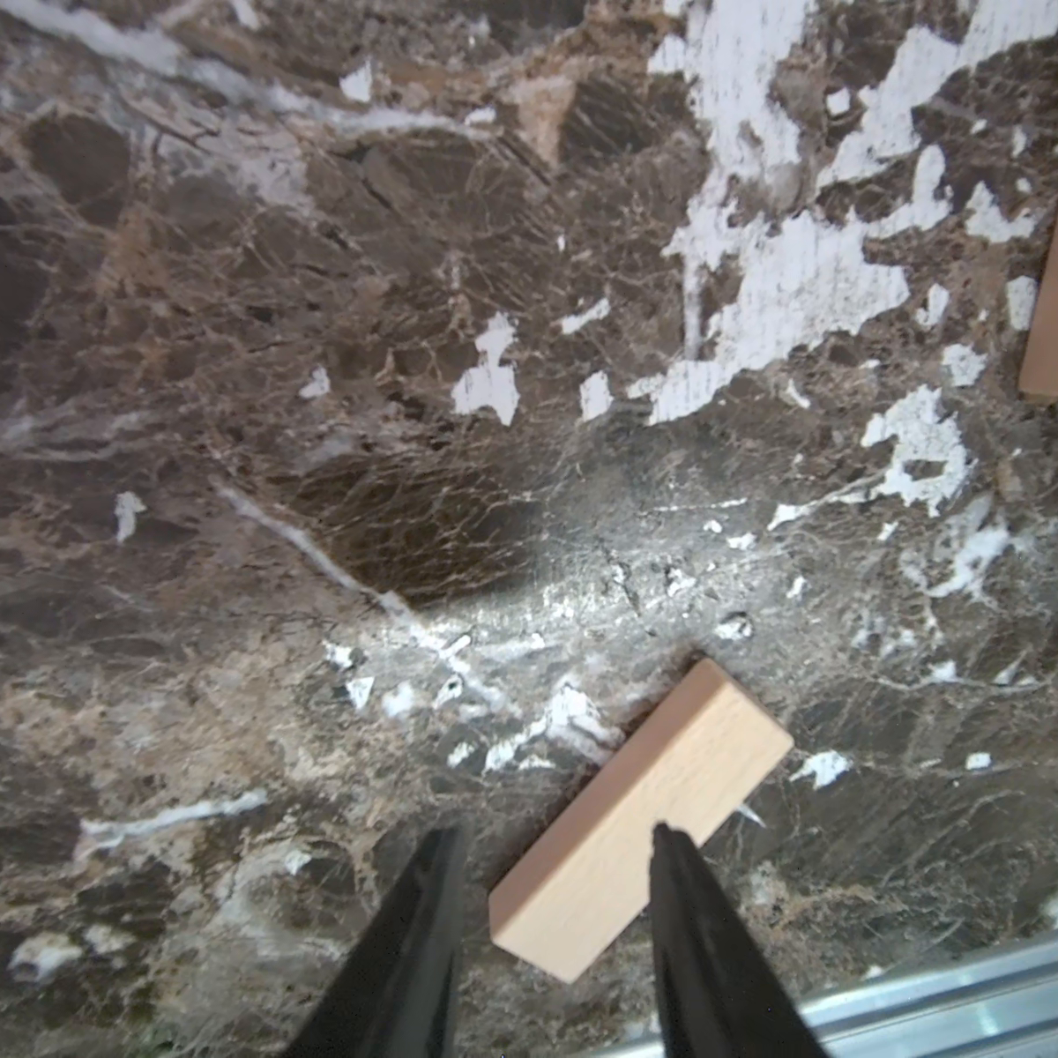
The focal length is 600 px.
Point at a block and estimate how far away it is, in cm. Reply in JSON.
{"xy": [709, 743], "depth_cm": 14.9}
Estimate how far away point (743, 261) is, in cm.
13.2
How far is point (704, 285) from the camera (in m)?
0.132
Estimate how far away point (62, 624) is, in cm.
12.8
